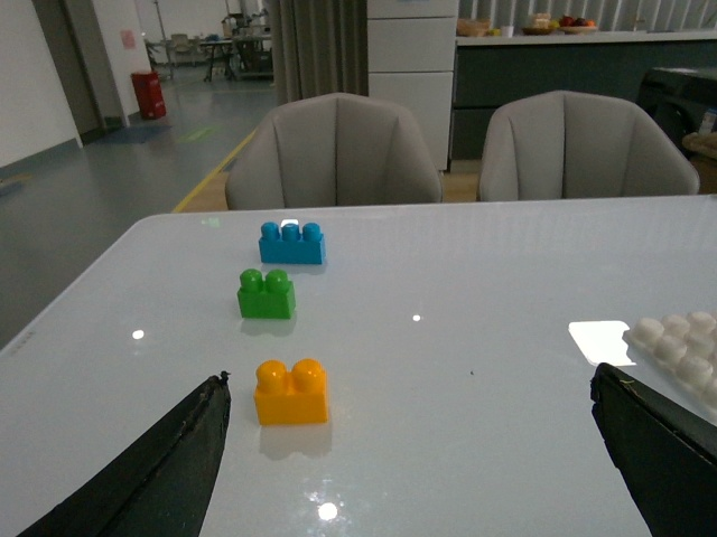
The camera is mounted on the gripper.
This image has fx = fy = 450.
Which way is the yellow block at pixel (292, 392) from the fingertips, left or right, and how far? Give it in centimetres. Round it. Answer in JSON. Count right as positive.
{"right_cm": -7}

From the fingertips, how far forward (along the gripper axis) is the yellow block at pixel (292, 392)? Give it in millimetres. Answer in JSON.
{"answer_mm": 213}

